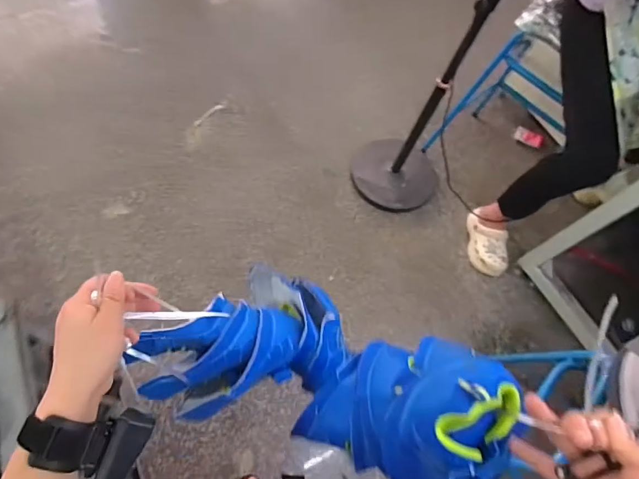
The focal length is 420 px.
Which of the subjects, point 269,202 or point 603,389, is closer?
point 603,389

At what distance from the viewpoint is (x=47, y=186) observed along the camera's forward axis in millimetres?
1525

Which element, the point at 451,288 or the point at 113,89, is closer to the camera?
the point at 451,288

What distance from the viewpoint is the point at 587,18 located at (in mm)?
1170

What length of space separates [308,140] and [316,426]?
4.523ft

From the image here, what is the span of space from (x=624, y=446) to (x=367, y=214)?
1289 millimetres

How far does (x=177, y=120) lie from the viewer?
7.116 feet

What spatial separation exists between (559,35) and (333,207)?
2.730 feet

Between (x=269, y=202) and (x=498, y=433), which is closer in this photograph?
(x=498, y=433)

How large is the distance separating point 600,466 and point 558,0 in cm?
129.5

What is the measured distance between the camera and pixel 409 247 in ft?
5.154

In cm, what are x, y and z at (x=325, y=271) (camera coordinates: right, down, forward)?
(1.2, 11.0, 148.4)

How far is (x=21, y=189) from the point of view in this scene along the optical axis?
1480 millimetres

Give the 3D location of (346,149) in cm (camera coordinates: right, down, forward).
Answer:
(9.7, -36.3, 171.9)

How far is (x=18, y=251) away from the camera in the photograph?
129.2 cm

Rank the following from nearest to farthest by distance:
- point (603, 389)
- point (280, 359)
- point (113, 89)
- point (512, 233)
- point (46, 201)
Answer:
point (280, 359), point (603, 389), point (46, 201), point (512, 233), point (113, 89)

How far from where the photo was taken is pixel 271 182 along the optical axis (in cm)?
162.5

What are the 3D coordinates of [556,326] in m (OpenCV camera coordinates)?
(0.800, 0.298, 1.564)

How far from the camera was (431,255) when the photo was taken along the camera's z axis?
1.581m

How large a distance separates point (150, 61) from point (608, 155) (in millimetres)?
1978

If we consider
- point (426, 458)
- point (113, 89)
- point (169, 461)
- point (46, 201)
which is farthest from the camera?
point (113, 89)

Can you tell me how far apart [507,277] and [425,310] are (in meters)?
0.337

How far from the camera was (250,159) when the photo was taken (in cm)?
166.5
